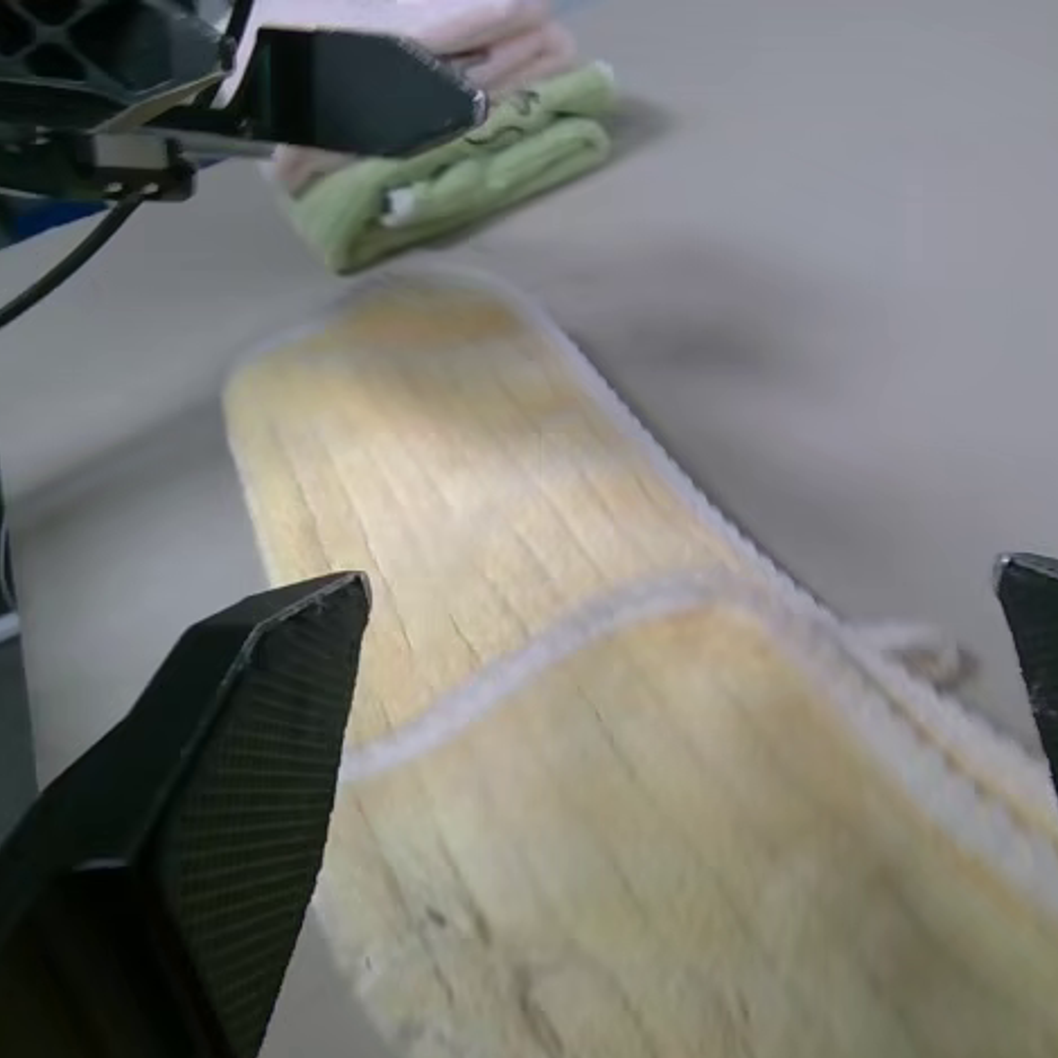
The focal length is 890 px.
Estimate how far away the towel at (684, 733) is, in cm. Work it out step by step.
Physical size ≈ 14.1 cm
Opposite edges: (320, 922), (894, 626)
Size in pixels = √((894 − 320)² + (922 − 626)²) = 646 px
Distance from the camera = focal length × physical size / size in pixels = 890 × 14.1 / 646 = 19.4 cm
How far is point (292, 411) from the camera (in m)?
0.318
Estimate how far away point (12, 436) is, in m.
0.393
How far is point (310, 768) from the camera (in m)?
0.083
